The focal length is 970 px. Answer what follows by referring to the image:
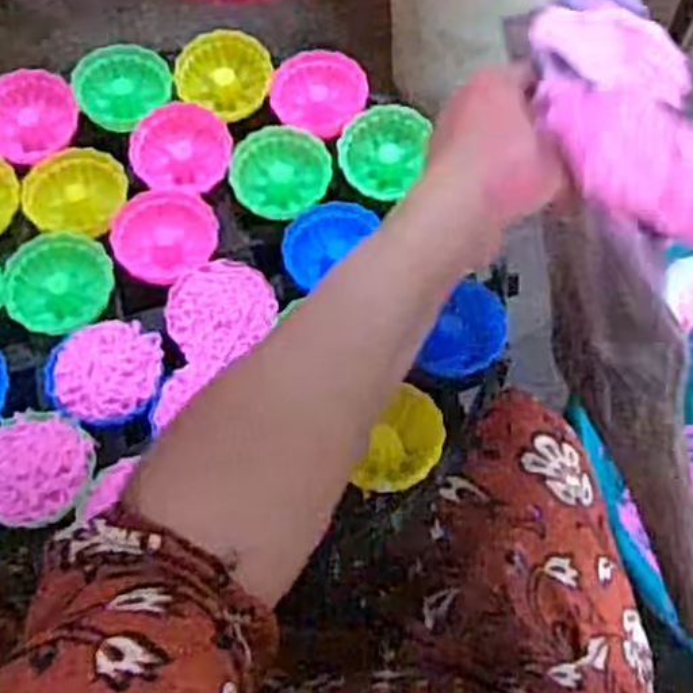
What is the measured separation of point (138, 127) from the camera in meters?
0.599

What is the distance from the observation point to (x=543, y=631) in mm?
617

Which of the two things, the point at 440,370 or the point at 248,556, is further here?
the point at 440,370

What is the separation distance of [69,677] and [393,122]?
1.330 feet

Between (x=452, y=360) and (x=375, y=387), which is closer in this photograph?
(x=375, y=387)

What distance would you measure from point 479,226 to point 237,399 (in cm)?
12.3

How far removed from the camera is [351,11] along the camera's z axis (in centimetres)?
122.2

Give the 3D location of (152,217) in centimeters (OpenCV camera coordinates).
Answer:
(-11.5, -7.7, 57.0)

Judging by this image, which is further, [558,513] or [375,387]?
[558,513]

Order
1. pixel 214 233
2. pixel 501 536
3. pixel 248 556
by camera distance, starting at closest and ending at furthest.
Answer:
pixel 248 556, pixel 214 233, pixel 501 536

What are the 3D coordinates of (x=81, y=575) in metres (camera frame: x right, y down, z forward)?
(-0.096, 0.083, 0.356)

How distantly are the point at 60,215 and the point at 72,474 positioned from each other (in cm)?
17.1

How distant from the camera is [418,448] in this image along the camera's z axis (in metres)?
0.515

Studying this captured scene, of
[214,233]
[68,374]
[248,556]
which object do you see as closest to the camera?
[248,556]

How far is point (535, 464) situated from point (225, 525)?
350 mm

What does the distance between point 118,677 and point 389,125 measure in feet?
1.316

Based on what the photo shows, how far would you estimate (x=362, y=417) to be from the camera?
409 millimetres

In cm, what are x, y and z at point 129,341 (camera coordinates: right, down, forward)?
(-11.7, -0.3, 52.2)

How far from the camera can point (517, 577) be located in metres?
0.630

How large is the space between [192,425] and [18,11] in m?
1.031

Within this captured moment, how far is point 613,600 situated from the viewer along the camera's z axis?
64.9 cm

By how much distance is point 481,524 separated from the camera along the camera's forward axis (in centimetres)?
64.9

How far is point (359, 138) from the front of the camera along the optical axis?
60.1 centimetres
